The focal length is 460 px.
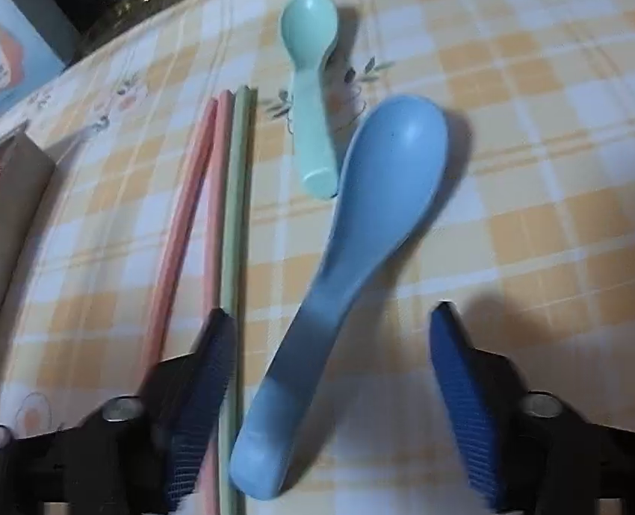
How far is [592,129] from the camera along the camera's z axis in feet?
0.49

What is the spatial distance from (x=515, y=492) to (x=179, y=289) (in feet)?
0.51

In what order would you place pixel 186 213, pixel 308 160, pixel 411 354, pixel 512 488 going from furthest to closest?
1. pixel 186 213
2. pixel 308 160
3. pixel 411 354
4. pixel 512 488

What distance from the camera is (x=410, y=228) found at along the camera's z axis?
0.513 feet

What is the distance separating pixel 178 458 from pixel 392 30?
23.3 cm

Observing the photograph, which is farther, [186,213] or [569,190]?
[186,213]

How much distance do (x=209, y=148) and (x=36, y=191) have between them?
15.1cm

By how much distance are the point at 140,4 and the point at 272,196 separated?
52.2cm

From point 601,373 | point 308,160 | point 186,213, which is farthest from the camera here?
point 186,213

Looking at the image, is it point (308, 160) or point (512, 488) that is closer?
point (512, 488)

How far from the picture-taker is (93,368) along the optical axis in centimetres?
18.5

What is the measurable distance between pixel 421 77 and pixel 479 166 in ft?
0.21

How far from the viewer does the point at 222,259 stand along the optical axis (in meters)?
0.18

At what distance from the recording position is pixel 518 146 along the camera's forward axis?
0.16 m

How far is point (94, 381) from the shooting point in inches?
7.11

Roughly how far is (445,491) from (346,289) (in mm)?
68

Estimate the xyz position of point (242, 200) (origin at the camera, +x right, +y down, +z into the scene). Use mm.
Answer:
(-33, -25, 202)

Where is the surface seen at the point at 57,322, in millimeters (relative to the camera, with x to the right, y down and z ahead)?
(-133, 36, 210)

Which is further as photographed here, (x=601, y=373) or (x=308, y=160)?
(x=308, y=160)

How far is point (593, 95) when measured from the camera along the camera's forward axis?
0.16 metres

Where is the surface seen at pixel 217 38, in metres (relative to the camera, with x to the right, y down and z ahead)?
(-0.075, -0.159, 0.305)

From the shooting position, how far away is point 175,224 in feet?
0.67

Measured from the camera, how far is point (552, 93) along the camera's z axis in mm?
167
